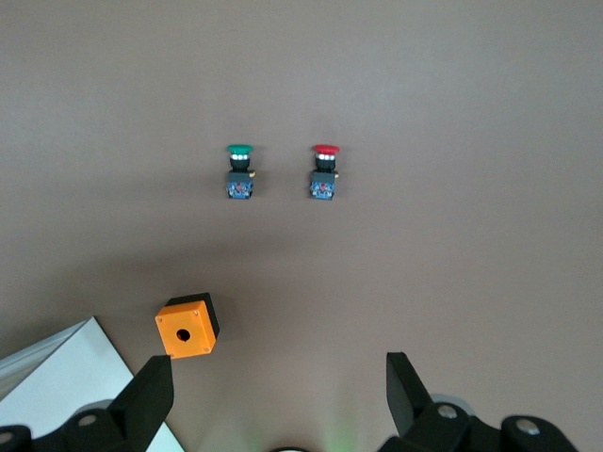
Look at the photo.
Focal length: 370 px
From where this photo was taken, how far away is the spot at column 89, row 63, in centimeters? About 52.3 centimeters from the camera.
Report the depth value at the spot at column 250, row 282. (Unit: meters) That's 0.612 meters.
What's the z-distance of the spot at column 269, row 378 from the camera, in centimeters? Around 66.2 centimeters.
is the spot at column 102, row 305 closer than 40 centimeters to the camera No
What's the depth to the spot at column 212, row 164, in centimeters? I'd estimate 56.0 centimeters.
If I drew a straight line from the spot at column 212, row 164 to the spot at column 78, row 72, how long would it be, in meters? Best guess: 0.231 meters.
